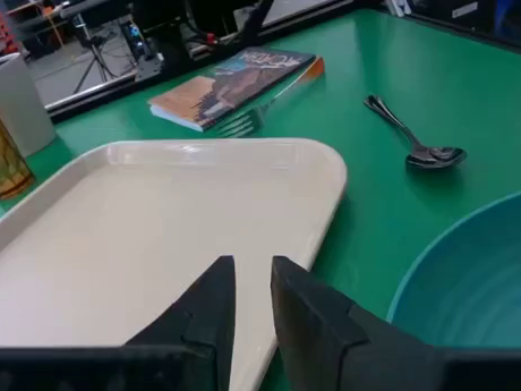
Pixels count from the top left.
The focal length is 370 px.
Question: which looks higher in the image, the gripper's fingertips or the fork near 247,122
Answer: The fork near 247,122 is higher in the image.

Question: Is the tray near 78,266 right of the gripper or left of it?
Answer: For the tray near 78,266, it's left.

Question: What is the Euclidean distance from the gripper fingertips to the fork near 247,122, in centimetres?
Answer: 42.5 cm, roughly.

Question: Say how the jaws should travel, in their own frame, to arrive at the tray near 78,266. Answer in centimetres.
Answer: Shift 14.9 cm left, 12.1 cm down and 21.9 cm forward.

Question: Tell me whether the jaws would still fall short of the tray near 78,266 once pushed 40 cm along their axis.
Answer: Nope.

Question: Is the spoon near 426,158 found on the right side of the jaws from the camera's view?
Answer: Yep.

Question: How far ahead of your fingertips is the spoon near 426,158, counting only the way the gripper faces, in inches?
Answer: Close to 8.5 in.

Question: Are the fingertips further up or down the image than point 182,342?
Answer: In the image, the fingertips appear further up.

